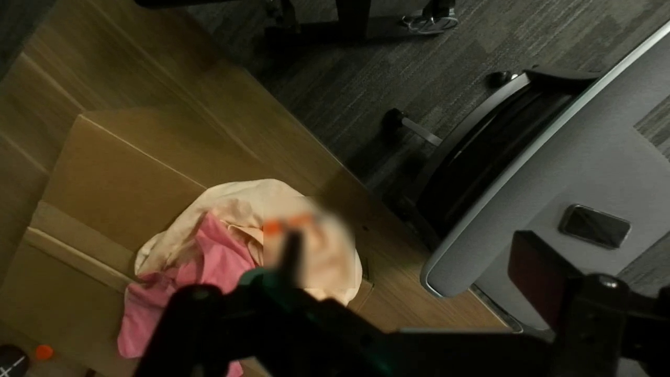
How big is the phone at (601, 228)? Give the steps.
True size ≈ 16.1 cm
Opposite edges: (563, 216), (626, 237)
Size in pixels = √((626 − 563)² + (237 − 216)²) = 66 px
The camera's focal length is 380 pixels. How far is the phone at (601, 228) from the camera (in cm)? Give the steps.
Depth = focal length × true size / size in pixels = 380 × 16.1 / 66 = 92.7 cm
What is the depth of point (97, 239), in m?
0.54
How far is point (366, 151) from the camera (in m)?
1.49
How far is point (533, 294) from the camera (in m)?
0.14
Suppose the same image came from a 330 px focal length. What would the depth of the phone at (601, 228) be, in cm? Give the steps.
Depth = focal length × true size / size in pixels = 330 × 16.1 / 66 = 80.5 cm
